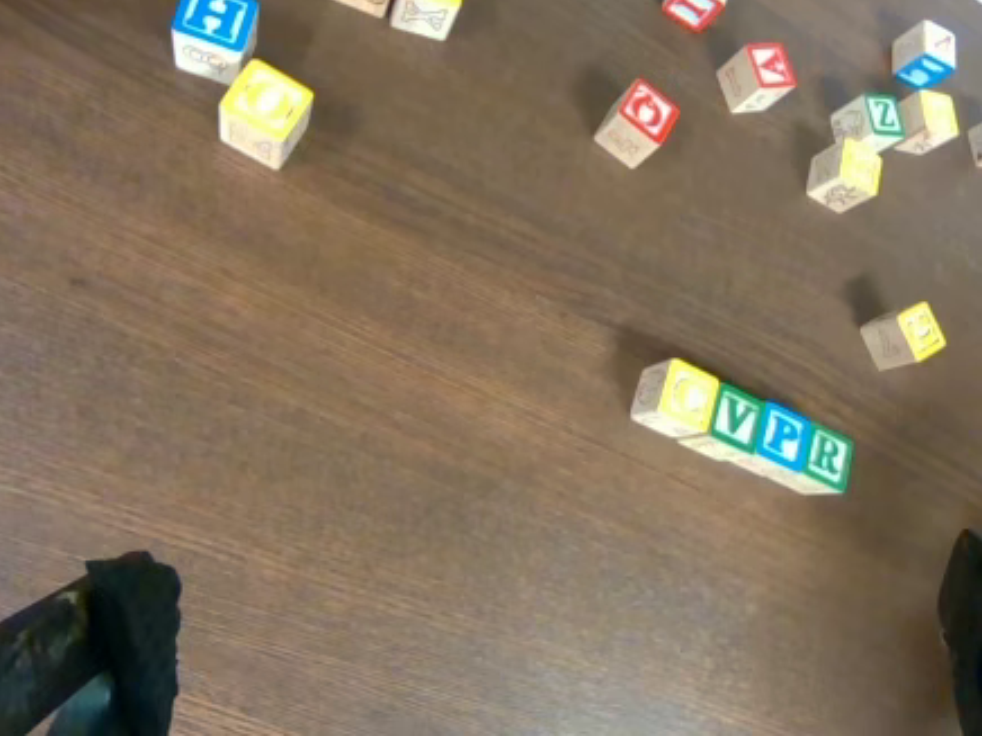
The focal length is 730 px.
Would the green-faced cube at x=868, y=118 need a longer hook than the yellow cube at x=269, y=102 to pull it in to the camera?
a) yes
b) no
a

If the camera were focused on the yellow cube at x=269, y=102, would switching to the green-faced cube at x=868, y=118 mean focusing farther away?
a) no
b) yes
b

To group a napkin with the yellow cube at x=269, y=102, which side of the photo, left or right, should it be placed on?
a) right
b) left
b

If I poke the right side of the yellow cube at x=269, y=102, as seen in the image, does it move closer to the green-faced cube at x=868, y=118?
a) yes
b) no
b

